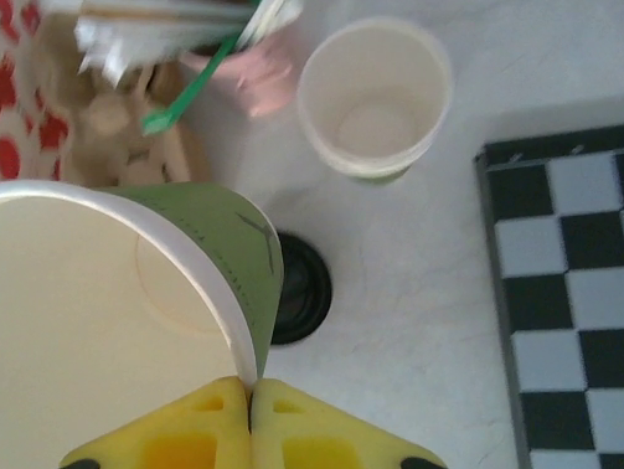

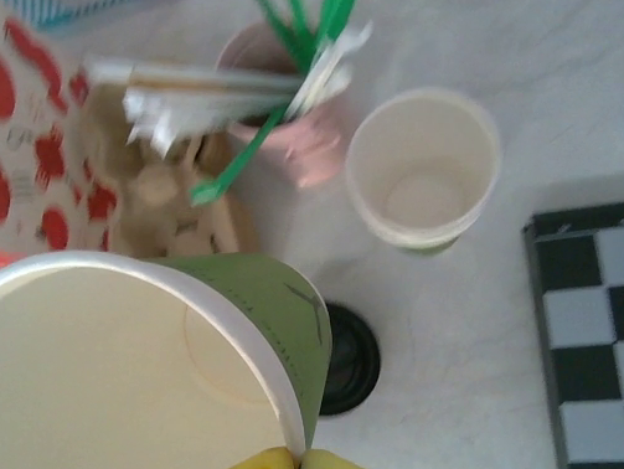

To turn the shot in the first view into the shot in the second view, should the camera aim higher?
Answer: Yes.
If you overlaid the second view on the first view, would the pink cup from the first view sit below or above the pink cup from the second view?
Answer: Above.
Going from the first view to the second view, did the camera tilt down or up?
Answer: Up.
